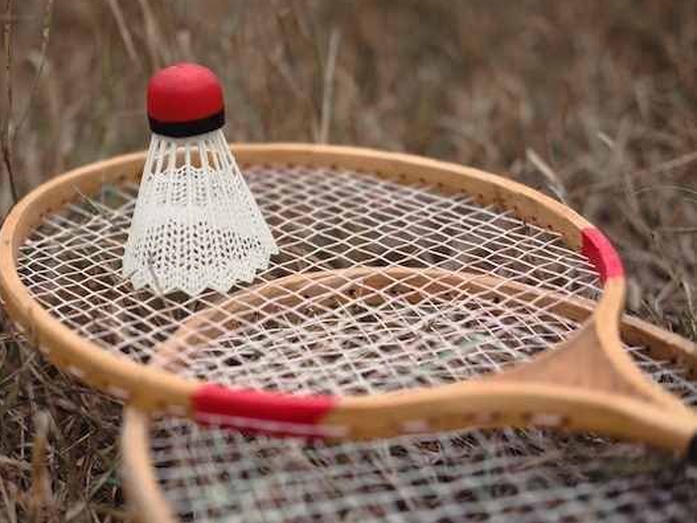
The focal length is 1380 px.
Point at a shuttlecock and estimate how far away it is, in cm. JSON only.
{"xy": [193, 193], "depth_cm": 49.1}
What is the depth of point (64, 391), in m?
0.525
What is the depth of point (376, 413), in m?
0.411
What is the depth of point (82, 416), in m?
0.507
